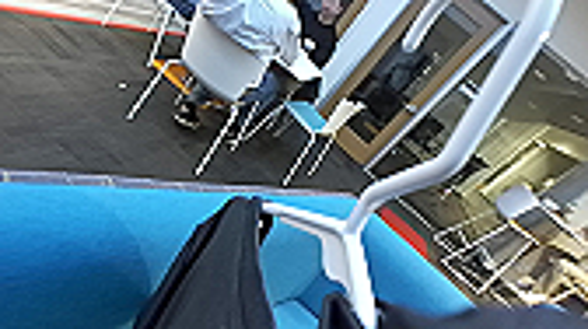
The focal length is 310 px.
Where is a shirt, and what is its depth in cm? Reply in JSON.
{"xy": [260, 22], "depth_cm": 140.6}
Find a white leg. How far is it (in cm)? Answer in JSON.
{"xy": [292, 173], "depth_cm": 251.0}
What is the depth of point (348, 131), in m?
3.787
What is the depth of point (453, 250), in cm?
329.8
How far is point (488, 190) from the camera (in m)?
3.715
